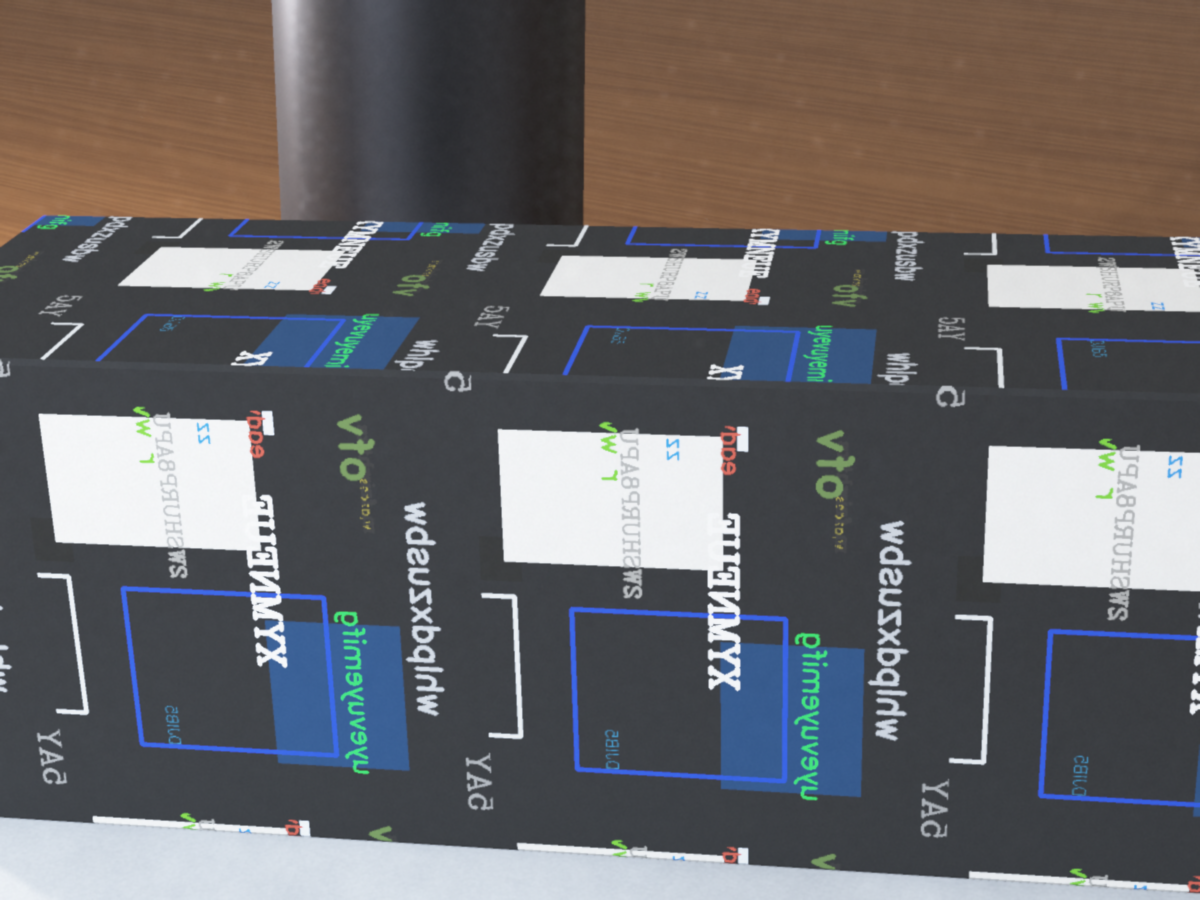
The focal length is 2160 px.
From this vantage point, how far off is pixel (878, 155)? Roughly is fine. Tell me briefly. Depth: 131 centimeters.
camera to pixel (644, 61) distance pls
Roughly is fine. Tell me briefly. That's 157 centimeters.
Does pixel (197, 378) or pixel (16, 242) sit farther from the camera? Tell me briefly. Pixel (16, 242), by depth.
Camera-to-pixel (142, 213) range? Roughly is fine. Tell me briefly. 123 centimeters or so.
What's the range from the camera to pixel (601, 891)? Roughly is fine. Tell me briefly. 32 centimeters, roughly.
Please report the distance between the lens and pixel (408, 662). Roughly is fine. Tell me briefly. Maybe 32 centimeters.
